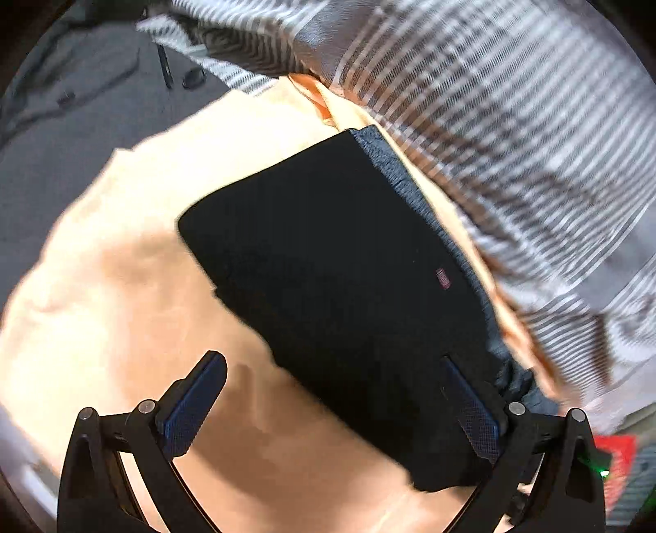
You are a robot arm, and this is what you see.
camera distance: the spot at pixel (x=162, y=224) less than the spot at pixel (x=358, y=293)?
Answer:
Yes.
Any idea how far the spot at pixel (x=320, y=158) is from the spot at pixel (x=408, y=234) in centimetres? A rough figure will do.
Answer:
10 cm.
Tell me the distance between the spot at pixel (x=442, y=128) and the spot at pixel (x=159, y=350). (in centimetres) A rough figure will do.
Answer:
28 cm.
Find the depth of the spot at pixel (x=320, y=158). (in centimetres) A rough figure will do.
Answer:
19 cm.
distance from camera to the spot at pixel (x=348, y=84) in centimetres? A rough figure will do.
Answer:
19 cm.
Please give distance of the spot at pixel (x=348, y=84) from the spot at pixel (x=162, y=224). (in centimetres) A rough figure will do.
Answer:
20 cm.
